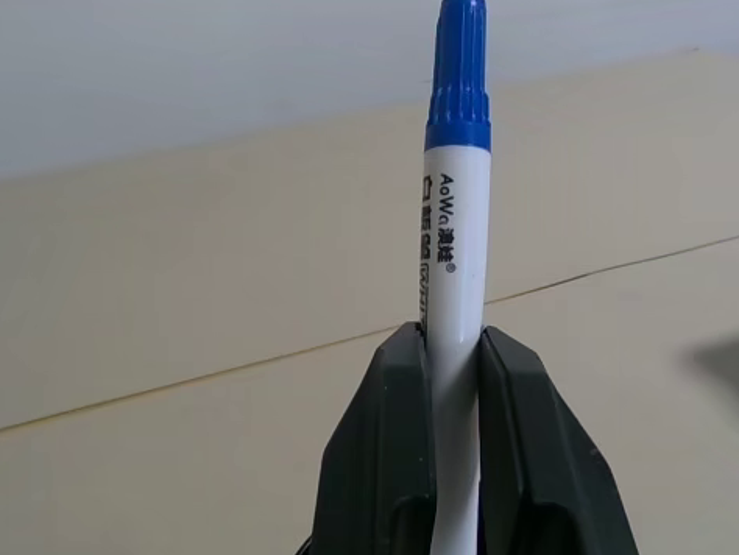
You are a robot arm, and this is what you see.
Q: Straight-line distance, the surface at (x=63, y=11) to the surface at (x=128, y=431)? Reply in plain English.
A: distance from the surface at (x=63, y=11) to the surface at (x=128, y=431) is roughly 61.7 cm
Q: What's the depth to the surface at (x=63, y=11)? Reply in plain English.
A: The surface at (x=63, y=11) sits 77.3 cm from the camera.
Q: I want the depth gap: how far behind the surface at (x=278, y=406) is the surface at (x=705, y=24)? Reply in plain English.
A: Depth-wise, the surface at (x=705, y=24) exceeds the surface at (x=278, y=406) by 66.0 cm.
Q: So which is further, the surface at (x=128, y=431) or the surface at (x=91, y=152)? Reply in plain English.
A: Of the surface at (x=128, y=431) and the surface at (x=91, y=152), the one farther from the camera is the surface at (x=91, y=152).
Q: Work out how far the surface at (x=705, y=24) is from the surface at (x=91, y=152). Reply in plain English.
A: Taking depth into account, the surface at (x=705, y=24) and the surface at (x=91, y=152) are 98.3 cm apart.
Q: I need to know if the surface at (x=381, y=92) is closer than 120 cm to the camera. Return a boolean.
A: true
